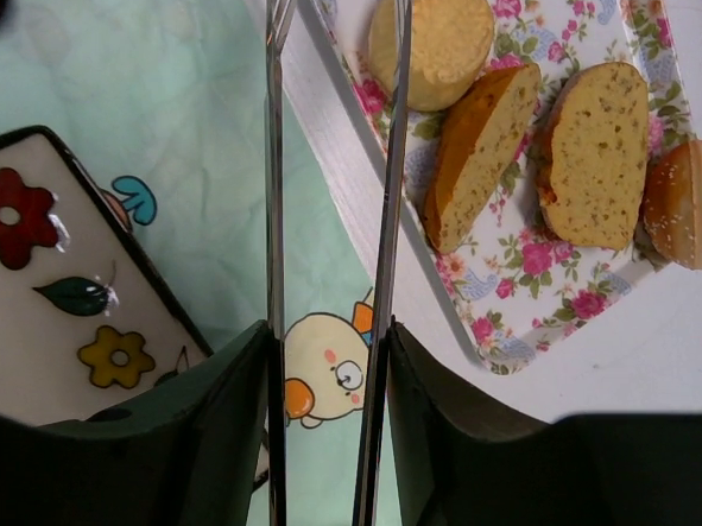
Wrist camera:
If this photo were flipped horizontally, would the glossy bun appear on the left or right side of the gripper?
left

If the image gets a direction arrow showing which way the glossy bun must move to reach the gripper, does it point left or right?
left

